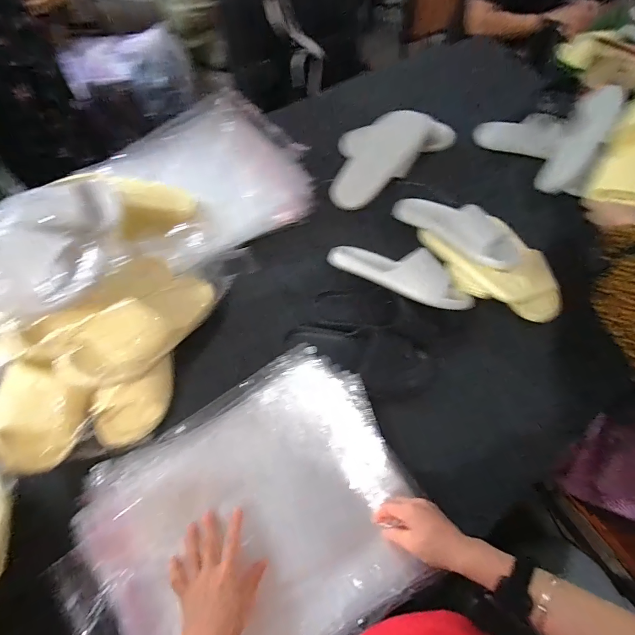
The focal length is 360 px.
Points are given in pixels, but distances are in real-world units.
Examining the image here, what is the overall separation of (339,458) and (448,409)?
0.711 feet

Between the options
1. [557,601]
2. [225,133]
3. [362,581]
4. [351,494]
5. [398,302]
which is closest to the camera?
[557,601]

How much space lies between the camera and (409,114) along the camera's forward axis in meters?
0.804

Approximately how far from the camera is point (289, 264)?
2.303 ft

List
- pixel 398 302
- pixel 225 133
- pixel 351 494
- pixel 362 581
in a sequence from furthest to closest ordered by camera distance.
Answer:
pixel 225 133
pixel 398 302
pixel 351 494
pixel 362 581

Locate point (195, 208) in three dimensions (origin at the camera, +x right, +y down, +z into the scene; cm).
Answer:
(-24.1, -21.5, 71.6)

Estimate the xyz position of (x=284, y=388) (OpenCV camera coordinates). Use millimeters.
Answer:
(-50, 109, 554)

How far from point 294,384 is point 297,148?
50.6 cm

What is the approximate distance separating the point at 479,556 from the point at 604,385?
0.575 meters

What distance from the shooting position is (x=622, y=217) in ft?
2.353

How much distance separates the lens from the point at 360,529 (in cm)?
49.9

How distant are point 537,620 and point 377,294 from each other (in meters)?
0.465

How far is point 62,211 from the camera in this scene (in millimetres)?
536

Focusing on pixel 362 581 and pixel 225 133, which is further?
pixel 225 133

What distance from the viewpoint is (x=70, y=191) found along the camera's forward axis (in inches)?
22.13

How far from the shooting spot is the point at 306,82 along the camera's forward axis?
121.7 cm

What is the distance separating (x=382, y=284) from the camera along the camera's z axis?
638mm

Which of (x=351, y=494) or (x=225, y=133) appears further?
(x=225, y=133)

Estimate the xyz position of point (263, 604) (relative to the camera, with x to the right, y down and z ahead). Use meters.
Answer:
(-0.069, 0.362, 0.454)

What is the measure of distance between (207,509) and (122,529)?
4.14 inches

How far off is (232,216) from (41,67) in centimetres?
86.3

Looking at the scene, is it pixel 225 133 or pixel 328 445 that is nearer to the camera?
pixel 328 445

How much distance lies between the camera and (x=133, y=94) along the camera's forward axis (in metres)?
1.870
